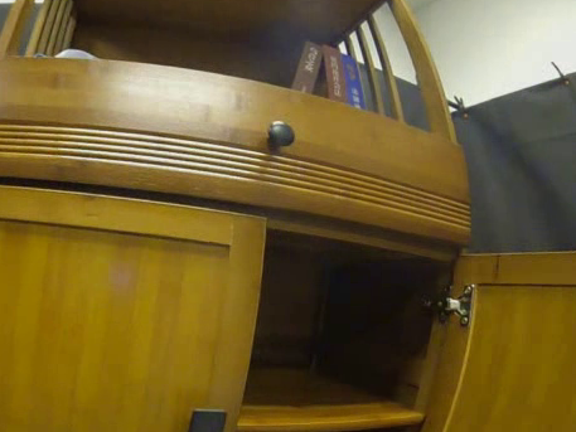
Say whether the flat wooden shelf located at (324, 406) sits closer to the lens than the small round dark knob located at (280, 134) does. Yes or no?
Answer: No
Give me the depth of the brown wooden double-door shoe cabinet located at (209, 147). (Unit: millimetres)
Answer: 370 millimetres
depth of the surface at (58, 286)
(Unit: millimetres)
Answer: 291 millimetres
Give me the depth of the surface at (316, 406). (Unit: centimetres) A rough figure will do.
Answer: 46 centimetres
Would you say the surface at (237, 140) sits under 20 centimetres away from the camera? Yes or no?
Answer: No
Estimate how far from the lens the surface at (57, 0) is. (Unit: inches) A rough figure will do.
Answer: 22 inches
